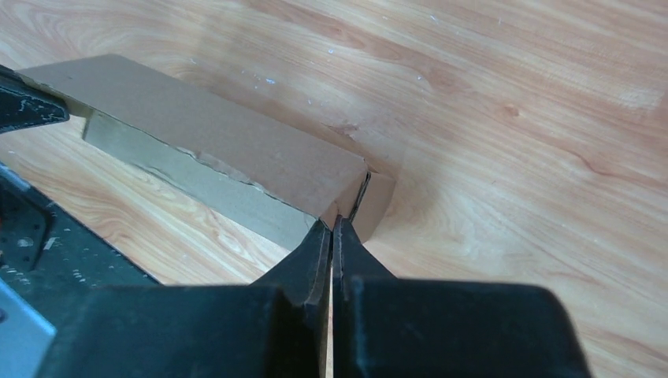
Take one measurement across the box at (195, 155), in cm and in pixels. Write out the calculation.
Real span ≈ 6.2 cm
Endpoints: (181, 190), (221, 97)
Span in the image = √((221 - 181)² + (190 - 97)²) = 101 px
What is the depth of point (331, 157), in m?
0.175
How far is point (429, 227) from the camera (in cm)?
23.5
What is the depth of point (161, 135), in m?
0.169
